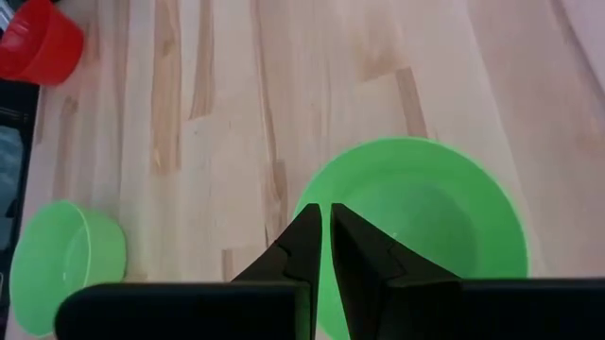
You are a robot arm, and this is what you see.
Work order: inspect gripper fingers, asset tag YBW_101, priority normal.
Depth estimate for the green bowl at pixel (x=415, y=227), please.
8 inches

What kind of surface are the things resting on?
A light wooden tabletop

Let me check the distance from the point at (x=249, y=110) to the green bowl at pixel (x=415, y=227).
7 inches

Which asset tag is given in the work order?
YBW_101

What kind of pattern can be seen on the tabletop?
It has a wood grain pattern with lighter and darker strips.

Does the point at (x=368, y=170) appear closer to the camera than the point at (x=249, y=110) in this picture? Write 1 for yes and 0 for no.
1

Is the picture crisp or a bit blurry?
The picture is a bit soft and blurry.

please estimate depth for the point at (x=44, y=298)
12 inches

